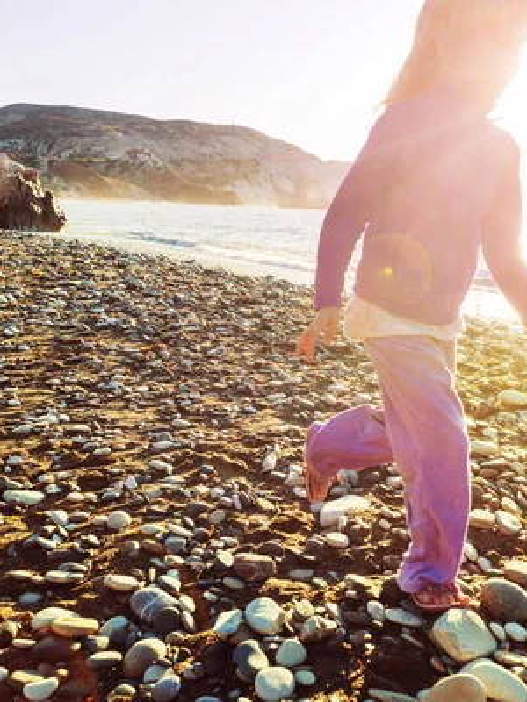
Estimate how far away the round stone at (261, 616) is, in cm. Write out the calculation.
Edge pixels: (243, 616), (284, 616)
True size ≈ 18.8 cm
Apparent size = 284 - 243 = 41 px
Focal length ≈ 560 px
Distance = focal length × true size / apparent size = 560 × 18.8 / 41 = 256.8 cm
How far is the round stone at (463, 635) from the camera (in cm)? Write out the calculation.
Edge pixels: (449, 610), (481, 658)
True size ≈ 25.9 cm
Apparent size = √((481 - 449)² + (658 - 610)²) = 58 px
Distance = focal length × true size / apparent size = 560 × 25.9 / 58 = 250.1 cm
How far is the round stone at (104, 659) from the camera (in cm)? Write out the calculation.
Edge pixels: (86, 661), (122, 657)
True size ≈ 15.2 cm
Apparent size = √((122 - 86)² + (661 - 657)²) = 36 px
Distance = focal length × true size / apparent size = 560 × 15.2 / 36 = 236.4 cm
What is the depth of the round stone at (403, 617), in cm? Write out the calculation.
Edge pixels: (384, 611), (422, 623)
True size ≈ 18.9 cm
Apparent size = √((422 - 384)² + (623 - 611)²) = 40 px
Distance = focal length × true size / apparent size = 560 × 18.9 / 40 = 264.6 cm
